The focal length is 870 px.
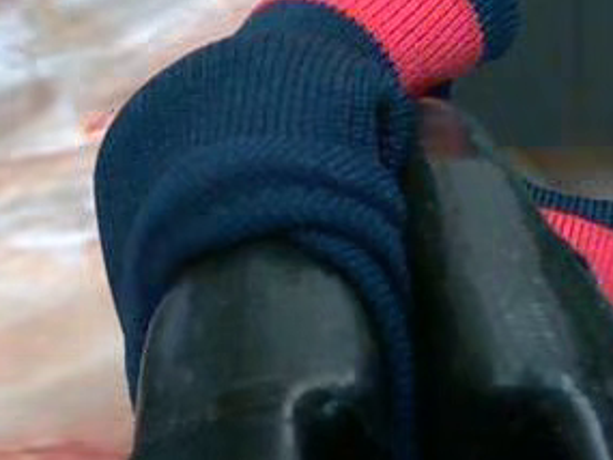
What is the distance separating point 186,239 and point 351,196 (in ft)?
0.042

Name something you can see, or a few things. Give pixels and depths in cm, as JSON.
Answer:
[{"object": "cloth", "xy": [304, 117], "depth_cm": 6.8}]

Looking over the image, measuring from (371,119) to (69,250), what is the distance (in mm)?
223

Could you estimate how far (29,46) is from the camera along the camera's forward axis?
0.443 metres

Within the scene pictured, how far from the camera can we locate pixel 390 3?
0.092 meters

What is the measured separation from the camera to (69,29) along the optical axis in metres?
0.454

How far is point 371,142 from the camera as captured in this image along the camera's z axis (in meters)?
0.071

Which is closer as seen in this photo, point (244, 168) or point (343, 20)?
point (244, 168)

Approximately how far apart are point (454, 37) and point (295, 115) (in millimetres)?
35

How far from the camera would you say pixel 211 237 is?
0.063 metres

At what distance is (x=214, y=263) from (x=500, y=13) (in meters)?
0.054

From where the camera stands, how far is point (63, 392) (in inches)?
8.90

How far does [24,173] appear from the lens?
0.327 m

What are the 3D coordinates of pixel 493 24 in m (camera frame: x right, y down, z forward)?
(0.021, -0.024, 0.100)

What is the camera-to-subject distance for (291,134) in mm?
67

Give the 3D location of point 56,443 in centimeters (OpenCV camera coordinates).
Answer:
(-6.1, 5.2, 21.1)
